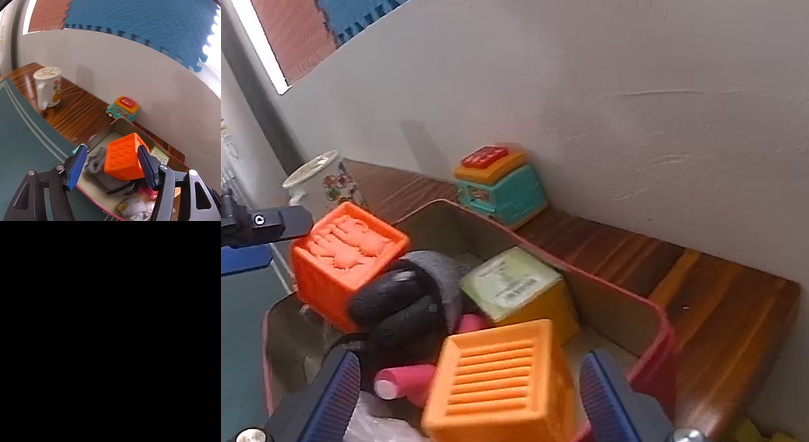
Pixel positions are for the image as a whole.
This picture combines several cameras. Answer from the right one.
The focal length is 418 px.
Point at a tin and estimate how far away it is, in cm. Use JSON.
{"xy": [325, 182], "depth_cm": 47.5}
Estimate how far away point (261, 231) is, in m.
0.20
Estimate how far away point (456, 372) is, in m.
0.18
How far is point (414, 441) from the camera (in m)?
0.17
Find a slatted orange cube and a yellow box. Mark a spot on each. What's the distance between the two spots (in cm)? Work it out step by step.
Slatted orange cube: at (497, 396), depth: about 16.3 cm
Yellow box: at (519, 284), depth: about 22.9 cm
Gap in the image plane: about 4.3 cm
Depth gap = 22.9 - 16.3 = 6.6 cm
Straight-line distance = sqrt(gap in the image plane^2 + depth gap^2) = sqrt(4.3^2 + 6.6^2) = 7.9 cm
